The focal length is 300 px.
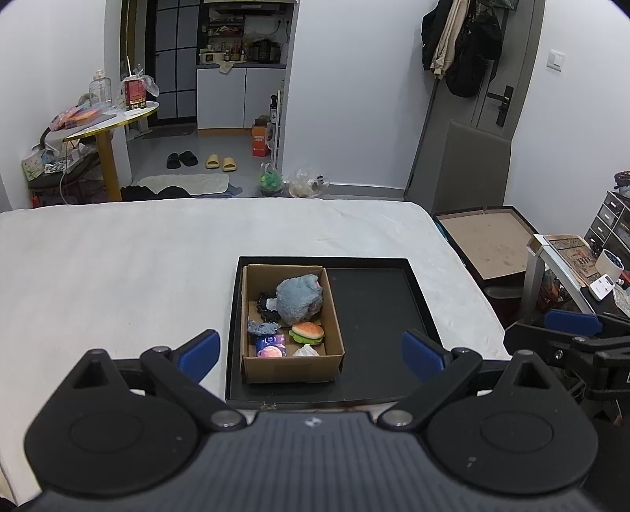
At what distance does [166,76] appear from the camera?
7.531 ft

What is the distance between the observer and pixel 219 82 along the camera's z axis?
210.7cm

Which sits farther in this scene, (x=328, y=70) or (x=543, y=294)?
(x=328, y=70)

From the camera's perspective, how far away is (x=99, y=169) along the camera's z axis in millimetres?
1151

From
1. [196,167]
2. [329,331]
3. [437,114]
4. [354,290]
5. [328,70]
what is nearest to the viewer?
[329,331]

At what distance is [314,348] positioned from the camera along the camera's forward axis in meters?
0.461

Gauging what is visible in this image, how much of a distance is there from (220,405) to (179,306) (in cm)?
51.6

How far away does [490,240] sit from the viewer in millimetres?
802

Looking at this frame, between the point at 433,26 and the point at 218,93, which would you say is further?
the point at 218,93

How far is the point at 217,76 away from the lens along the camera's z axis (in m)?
2.070

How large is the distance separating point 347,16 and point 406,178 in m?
1.087

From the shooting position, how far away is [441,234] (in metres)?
0.789

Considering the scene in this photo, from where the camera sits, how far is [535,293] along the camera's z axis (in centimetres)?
59.3

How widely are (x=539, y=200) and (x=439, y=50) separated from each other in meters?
0.822

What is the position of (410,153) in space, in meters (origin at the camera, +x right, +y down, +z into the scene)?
(0.619, -0.668, 1.683)

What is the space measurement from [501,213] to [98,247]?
1.277 m

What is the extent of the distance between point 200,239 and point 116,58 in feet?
4.758

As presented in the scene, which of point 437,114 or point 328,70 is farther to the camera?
point 437,114

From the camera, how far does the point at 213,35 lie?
206.6 cm

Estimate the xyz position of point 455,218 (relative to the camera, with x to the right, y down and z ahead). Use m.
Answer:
(0.473, -0.135, 0.873)

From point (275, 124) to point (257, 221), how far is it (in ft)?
4.019

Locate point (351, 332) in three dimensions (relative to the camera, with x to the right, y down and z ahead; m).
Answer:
(0.072, 0.130, 0.517)

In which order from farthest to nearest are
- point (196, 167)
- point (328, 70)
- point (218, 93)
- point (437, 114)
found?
point (218, 93)
point (196, 167)
point (437, 114)
point (328, 70)
